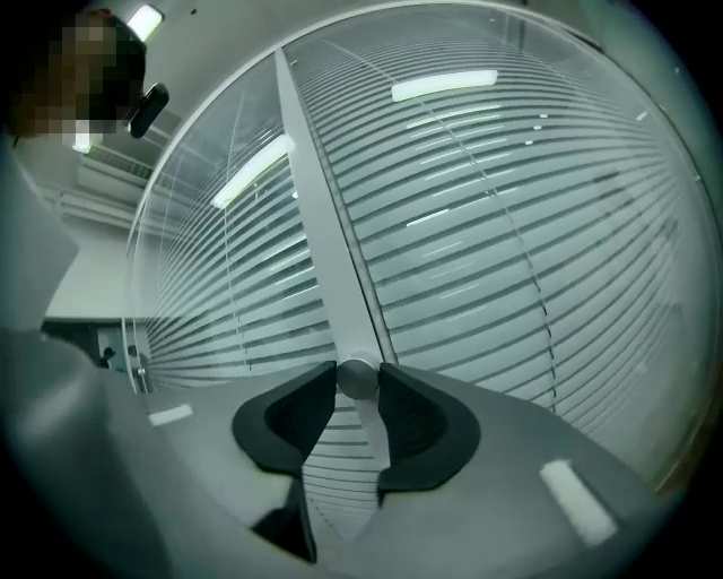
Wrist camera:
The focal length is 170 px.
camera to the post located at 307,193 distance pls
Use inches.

5.6 inches from the camera.

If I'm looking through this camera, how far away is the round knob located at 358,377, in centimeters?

10.4 centimeters, roughly.

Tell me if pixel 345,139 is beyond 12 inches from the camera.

No.

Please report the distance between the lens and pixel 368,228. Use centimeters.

Maybe 15.9 centimeters.

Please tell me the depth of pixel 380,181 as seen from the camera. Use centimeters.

Looks like 15.9 centimeters.

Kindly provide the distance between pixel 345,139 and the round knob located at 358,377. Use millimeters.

It's about 255 millimeters.

